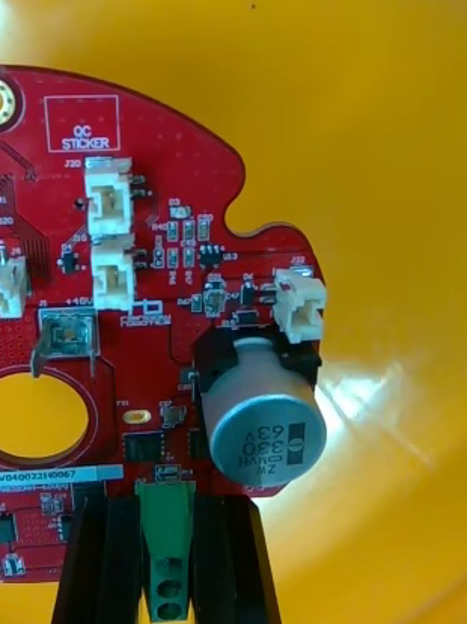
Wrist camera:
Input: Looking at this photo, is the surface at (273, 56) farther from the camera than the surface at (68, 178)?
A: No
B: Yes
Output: B
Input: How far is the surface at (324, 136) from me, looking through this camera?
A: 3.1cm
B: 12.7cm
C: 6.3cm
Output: B
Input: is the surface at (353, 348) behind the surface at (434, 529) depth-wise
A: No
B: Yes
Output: A
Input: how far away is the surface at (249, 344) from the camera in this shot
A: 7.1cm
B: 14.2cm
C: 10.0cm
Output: C
